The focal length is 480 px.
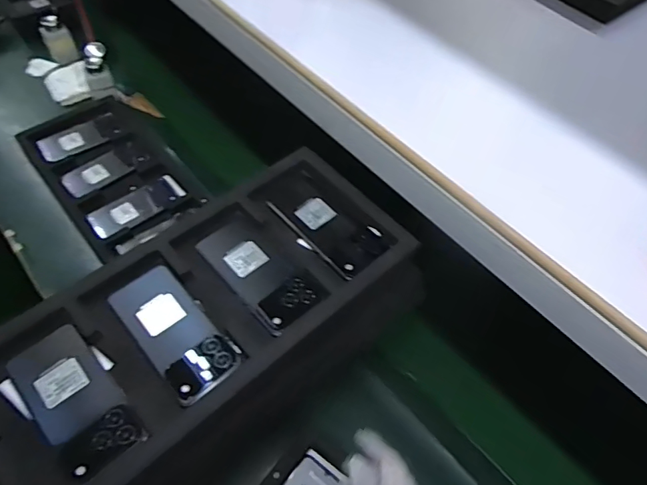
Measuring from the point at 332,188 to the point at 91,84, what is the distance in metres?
0.726

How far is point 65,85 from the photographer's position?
1114 millimetres

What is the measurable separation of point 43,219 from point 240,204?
1.671 ft

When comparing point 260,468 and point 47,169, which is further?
point 47,169

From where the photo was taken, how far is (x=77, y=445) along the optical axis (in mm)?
459

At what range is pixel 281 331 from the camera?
53.4cm

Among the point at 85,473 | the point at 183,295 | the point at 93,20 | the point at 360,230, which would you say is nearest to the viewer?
the point at 85,473

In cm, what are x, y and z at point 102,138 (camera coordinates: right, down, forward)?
(-47.3, -22.2, 103.8)

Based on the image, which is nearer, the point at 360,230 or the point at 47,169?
the point at 360,230

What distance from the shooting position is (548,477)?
79.1 centimetres

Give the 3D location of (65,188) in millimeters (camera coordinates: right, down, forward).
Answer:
(-487, -103, 916)

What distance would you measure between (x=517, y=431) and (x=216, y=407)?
593mm

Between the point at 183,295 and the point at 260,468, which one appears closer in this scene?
the point at 183,295

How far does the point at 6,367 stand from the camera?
19.61 inches

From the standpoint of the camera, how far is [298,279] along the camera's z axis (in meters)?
0.576

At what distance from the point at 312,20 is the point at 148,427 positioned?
644mm

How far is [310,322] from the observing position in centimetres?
53.6

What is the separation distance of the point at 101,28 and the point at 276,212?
73.8cm

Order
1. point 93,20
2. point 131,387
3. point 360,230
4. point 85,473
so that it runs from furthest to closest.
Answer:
point 93,20
point 360,230
point 131,387
point 85,473

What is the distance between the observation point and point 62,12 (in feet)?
3.719

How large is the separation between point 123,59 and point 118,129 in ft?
0.527

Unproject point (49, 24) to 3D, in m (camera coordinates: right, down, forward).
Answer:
(-0.628, -0.500, 1.111)

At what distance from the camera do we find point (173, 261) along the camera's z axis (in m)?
0.573
